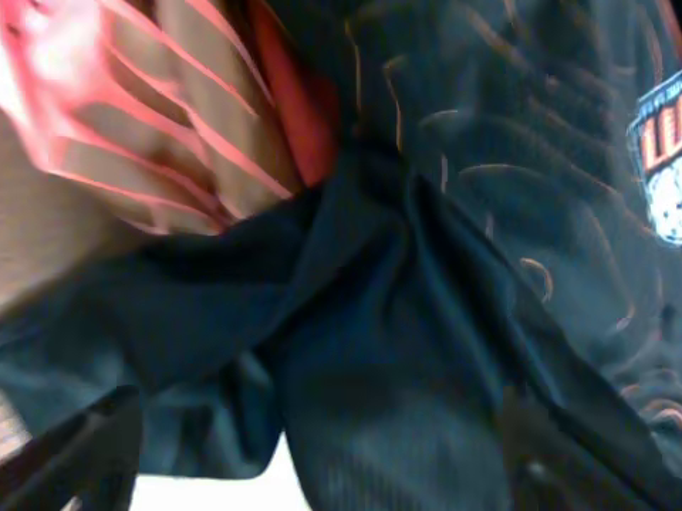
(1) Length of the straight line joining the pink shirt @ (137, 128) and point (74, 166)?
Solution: ~2.0 centimeters
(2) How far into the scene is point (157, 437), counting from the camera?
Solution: ~12.6 centimeters
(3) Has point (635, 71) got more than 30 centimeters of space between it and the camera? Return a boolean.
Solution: false
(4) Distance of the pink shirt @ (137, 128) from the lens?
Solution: ~12.3 centimeters
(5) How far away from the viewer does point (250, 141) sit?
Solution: ~12.9 centimeters
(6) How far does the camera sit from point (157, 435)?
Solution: ~12.6 centimeters
